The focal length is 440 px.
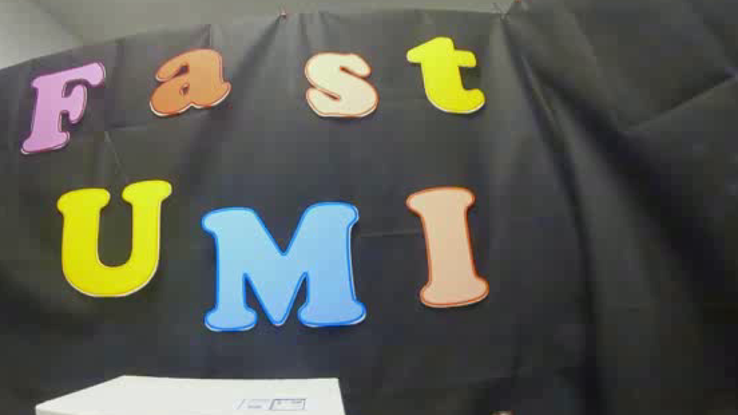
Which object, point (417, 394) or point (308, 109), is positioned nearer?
point (417, 394)

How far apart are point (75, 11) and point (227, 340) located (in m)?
2.589

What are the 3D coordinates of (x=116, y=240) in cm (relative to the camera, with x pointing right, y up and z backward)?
(-57.5, -7.6, -88.6)

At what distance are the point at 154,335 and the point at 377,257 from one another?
0.528 metres

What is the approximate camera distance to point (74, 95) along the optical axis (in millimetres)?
1029

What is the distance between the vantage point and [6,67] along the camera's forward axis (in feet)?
3.415

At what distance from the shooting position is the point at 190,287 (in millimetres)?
872

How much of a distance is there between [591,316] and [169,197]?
40.80 inches

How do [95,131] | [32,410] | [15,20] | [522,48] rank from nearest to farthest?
[32,410]
[95,131]
[522,48]
[15,20]

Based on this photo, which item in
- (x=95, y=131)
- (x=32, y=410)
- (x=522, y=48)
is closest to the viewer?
(x=32, y=410)

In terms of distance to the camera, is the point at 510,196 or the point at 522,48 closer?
the point at 510,196

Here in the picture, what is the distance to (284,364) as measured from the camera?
2.747 ft

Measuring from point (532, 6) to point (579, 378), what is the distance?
1.197 metres

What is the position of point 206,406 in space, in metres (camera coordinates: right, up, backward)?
(-0.198, -0.293, -0.479)

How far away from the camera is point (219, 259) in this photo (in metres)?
0.902

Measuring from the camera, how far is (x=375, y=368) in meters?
0.856

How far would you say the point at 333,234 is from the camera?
0.957 metres

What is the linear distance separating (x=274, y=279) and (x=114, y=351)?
411 mm

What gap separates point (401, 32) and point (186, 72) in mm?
641

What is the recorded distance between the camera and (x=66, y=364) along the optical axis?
2.480ft

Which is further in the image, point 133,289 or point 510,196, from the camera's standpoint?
point 510,196

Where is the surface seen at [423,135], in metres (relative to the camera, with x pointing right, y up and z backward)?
(0.142, 0.205, -1.091)

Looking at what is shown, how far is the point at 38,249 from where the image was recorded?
2.774 feet
